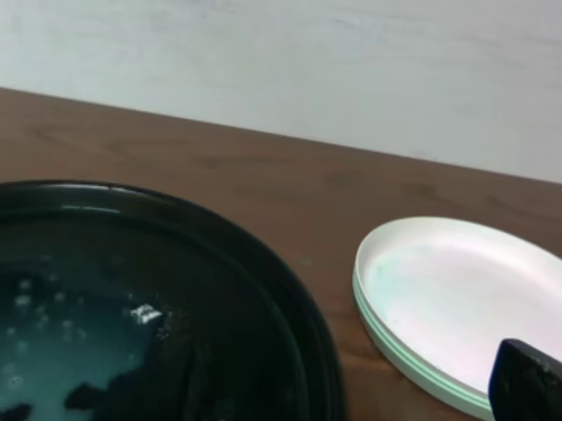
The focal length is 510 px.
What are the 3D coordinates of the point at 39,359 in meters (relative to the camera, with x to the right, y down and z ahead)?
(-0.142, 0.088, 0.287)

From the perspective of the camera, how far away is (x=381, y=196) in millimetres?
519

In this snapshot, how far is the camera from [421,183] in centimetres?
55.1

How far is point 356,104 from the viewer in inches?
22.94

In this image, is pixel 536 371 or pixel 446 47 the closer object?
pixel 536 371

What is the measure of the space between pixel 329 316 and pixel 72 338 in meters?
0.171

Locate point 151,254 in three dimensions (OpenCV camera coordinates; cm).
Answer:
(-10.0, 3.3, 38.1)

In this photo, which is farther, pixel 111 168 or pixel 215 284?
pixel 111 168

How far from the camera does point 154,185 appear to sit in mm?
475

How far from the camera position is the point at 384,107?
1.906 ft

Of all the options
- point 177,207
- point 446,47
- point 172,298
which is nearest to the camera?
point 172,298

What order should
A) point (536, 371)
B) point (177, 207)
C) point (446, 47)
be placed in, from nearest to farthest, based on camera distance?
point (536, 371) → point (177, 207) → point (446, 47)

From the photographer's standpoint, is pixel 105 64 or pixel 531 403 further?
pixel 105 64

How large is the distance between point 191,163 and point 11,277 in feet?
0.758

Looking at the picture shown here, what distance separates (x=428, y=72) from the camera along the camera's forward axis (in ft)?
1.829

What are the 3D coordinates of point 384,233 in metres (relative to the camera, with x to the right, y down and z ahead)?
(0.079, 0.018, 0.405)

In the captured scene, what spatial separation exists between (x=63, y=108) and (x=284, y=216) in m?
0.328

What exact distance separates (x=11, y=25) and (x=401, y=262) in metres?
0.521

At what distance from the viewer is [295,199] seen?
0.489m

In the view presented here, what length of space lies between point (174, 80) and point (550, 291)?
0.434 m

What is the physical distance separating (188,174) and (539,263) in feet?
1.035

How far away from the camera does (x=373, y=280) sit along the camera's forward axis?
1.247 ft

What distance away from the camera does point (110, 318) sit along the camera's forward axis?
1.055 feet
